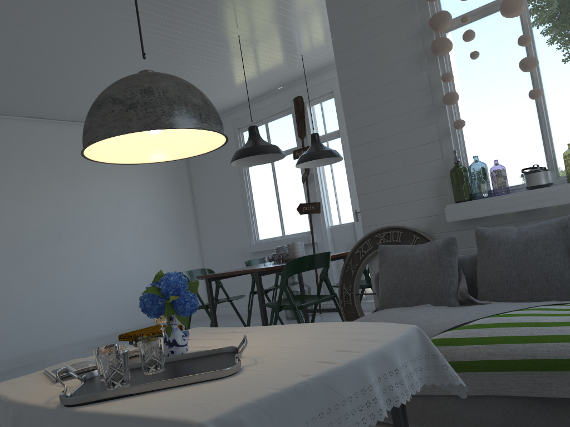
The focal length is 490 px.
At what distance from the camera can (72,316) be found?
7659 millimetres

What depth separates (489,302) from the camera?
319 cm

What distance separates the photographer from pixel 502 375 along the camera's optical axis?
92.4 inches

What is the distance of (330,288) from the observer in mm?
4827

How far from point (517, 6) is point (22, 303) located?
710 centimetres

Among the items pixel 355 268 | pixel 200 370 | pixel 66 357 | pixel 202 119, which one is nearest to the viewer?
pixel 200 370

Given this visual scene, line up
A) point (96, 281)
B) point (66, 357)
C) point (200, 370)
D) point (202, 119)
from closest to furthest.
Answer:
point (200, 370)
point (202, 119)
point (66, 357)
point (96, 281)

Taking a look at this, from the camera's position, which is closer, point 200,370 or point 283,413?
point 283,413

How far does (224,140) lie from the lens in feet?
7.08

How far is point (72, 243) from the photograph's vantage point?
309 inches

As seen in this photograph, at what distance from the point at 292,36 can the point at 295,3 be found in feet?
2.80

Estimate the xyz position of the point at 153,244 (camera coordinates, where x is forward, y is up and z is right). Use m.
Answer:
(8.94, -0.40, -2.38)

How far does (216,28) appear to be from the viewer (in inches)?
221

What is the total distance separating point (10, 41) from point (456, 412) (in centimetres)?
543

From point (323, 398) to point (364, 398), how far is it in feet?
0.57

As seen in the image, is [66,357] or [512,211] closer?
[512,211]

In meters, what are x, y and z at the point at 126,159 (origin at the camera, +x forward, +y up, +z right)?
(2.29, 0.29, -0.73)

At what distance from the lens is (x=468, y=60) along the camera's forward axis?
152 inches

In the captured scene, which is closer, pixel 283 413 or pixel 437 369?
pixel 283 413

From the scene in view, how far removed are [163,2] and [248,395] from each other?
455cm

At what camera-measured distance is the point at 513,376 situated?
91.1 inches

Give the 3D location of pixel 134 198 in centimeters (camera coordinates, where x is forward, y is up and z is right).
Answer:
(880, 43, -267)

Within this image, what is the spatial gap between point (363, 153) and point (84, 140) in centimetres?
296
